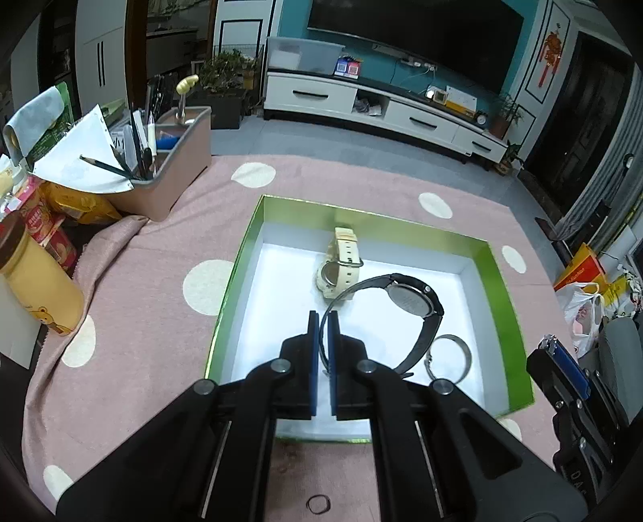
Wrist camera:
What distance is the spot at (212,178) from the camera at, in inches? Approx. 13.9in
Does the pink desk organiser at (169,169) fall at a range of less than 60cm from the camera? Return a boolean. True
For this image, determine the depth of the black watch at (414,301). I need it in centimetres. Approx. 12.9cm
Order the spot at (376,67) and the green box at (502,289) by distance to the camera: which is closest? The green box at (502,289)
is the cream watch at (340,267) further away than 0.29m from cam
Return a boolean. False
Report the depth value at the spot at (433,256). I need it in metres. Approx. 0.287m
